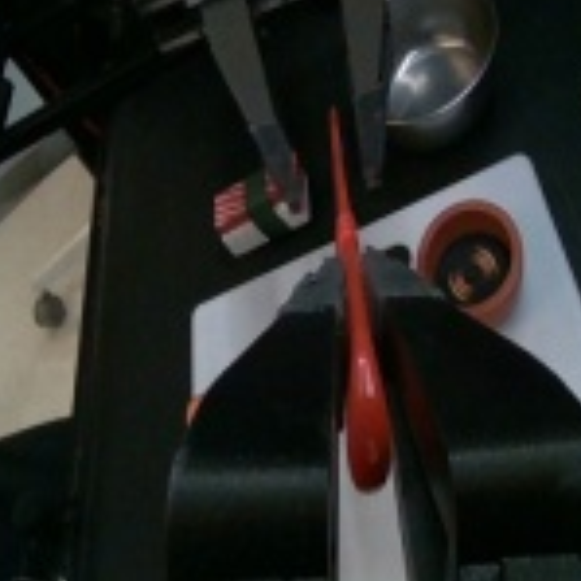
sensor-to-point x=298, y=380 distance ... 92 millimeters
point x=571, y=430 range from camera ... 75 millimeters
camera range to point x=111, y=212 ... 612 millimeters
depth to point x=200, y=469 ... 76 millimeters
